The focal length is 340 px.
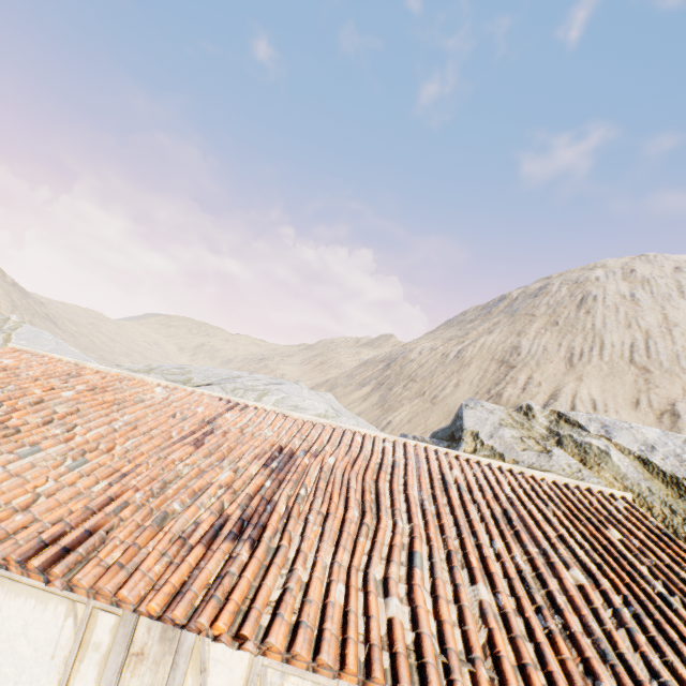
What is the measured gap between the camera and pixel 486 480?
548 centimetres

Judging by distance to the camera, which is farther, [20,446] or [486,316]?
[486,316]

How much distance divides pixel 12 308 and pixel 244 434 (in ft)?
297

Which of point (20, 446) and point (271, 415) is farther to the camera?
point (271, 415)

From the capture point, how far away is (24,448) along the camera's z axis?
4.00m

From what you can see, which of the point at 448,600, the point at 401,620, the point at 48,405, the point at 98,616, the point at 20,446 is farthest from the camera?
the point at 48,405

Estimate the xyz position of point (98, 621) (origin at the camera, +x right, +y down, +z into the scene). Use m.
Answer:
(-2.36, 2.68, 3.30)

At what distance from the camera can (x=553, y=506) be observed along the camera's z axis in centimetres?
511

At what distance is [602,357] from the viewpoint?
129 feet

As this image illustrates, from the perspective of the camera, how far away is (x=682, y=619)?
3.33 metres

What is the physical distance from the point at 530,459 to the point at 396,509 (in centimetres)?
1021

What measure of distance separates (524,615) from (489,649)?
1.85 feet

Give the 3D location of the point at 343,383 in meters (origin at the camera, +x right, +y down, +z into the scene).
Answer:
(0.10, 7.53, 64.25)

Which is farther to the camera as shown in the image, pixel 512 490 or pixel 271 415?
pixel 271 415

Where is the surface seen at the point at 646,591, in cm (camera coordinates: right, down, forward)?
(319, 261, 360)

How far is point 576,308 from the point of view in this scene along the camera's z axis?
5216cm

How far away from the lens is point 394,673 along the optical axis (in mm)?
2316

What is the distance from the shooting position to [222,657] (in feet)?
10.3

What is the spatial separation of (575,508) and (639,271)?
234 feet

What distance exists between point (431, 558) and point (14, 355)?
8.45 meters

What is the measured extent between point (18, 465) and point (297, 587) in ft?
10.9

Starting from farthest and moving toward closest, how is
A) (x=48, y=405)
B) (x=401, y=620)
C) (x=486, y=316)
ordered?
(x=486, y=316) → (x=48, y=405) → (x=401, y=620)

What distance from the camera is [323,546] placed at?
331 cm
